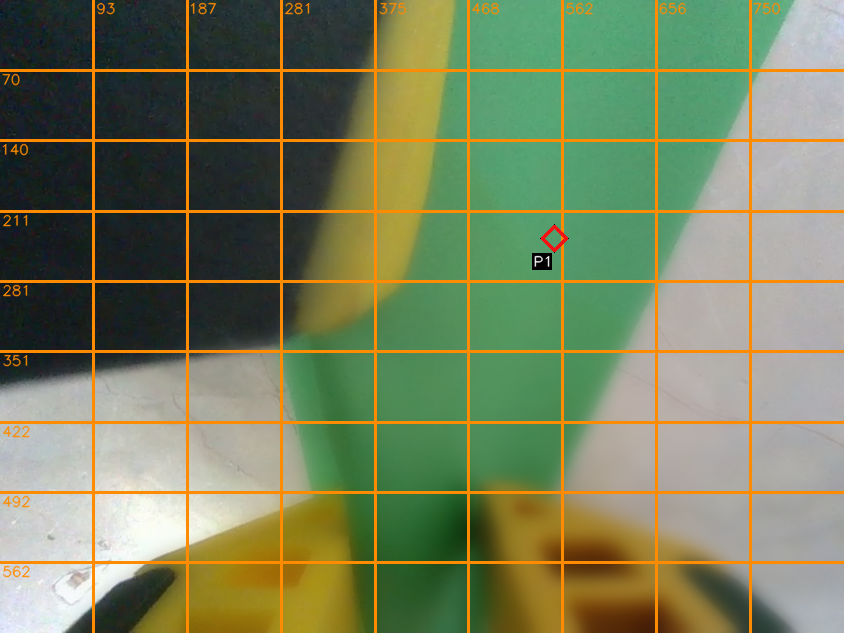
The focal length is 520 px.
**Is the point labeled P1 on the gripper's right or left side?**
right

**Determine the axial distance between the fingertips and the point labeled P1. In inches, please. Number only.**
1

